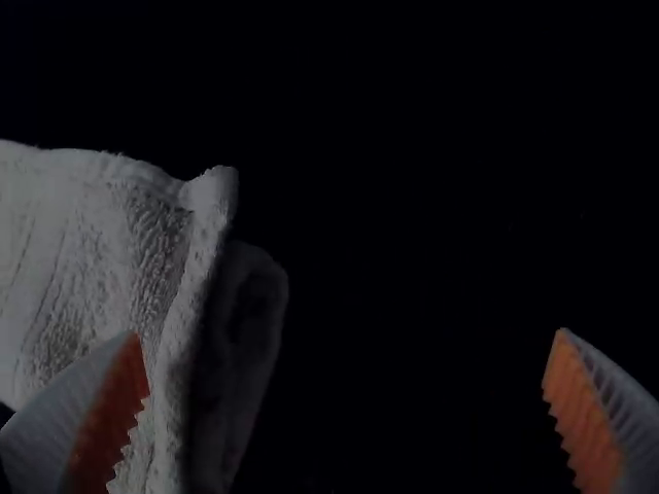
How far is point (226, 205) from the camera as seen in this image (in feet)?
0.487

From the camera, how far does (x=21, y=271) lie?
0.565ft

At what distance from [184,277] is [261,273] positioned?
0.021 m

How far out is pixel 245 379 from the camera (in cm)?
15.4

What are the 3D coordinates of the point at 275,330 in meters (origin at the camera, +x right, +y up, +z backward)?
(-0.017, -0.020, -0.157)

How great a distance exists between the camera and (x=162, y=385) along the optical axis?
0.469 feet

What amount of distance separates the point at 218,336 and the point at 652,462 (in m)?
0.113

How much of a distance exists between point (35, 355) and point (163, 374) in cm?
6.0

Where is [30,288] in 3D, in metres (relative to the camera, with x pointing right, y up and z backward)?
(-0.106, -0.011, -0.170)

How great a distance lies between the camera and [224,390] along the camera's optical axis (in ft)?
0.497

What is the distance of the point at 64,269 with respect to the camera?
0.169 metres

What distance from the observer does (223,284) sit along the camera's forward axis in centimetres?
15.0

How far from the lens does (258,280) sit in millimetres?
156

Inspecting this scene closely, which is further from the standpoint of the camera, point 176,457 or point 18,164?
point 18,164

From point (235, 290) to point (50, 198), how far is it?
0.082 metres

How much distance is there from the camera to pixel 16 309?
169mm

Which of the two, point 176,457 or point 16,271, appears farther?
point 16,271

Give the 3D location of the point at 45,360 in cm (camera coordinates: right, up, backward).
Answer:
(-9.8, -3.5, -16.5)

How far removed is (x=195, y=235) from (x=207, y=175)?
1.7 centimetres

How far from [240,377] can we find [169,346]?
0.022 meters
